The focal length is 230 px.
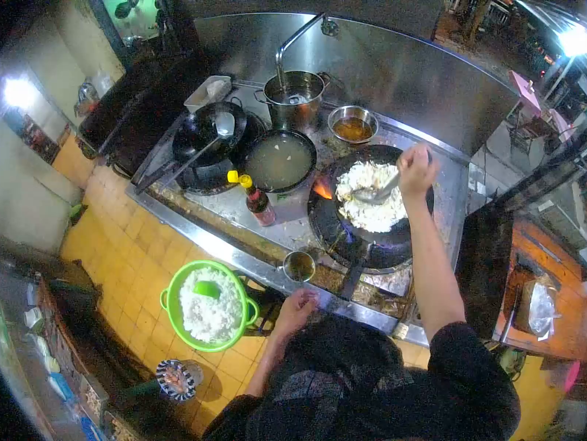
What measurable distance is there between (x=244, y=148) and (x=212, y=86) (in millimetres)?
527

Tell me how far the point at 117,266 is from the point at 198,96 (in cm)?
164.7

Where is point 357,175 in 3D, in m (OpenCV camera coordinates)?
(0.223, -0.159, 0.767)

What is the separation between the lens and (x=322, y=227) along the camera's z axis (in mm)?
770

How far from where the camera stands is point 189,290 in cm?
81.3

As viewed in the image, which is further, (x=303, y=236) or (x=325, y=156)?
(x=325, y=156)

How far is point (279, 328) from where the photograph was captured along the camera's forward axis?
1.453ft

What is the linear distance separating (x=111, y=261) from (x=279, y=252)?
1.911m

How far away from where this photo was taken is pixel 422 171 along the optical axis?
11.84 inches

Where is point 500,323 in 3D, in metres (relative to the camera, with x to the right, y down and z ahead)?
(0.706, 0.366, 0.466)

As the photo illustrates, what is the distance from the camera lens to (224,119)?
0.904 meters

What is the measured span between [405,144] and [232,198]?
0.778 metres

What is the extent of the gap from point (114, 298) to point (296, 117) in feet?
6.894

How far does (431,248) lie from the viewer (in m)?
0.334

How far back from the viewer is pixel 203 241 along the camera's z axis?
0.819 metres

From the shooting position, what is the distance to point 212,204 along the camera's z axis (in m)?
0.885

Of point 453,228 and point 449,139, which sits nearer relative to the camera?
point 453,228

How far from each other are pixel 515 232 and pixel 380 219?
60.5cm

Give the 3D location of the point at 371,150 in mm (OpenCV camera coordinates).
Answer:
(300, -272, 814)

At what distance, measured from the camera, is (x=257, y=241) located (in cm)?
85.3
